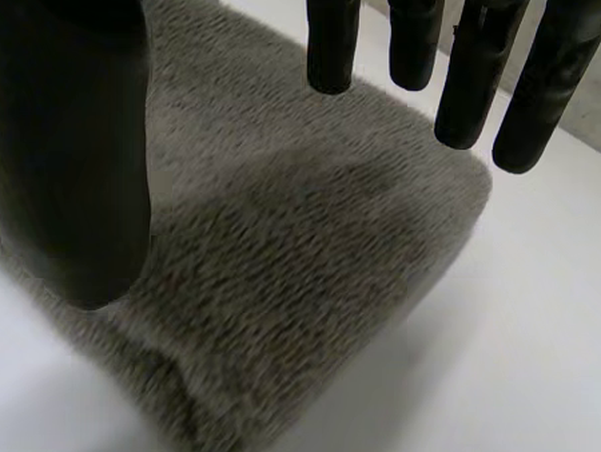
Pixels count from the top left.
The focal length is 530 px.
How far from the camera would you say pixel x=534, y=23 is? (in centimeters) 62.7 centimeters
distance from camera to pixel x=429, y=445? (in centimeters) 17.5 centimeters
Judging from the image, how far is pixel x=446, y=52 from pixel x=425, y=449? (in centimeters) 62.1 centimeters
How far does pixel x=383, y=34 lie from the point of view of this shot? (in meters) 0.643 meters
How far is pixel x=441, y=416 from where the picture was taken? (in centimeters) 18.6 centimeters
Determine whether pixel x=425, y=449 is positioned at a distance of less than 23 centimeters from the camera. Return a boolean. True
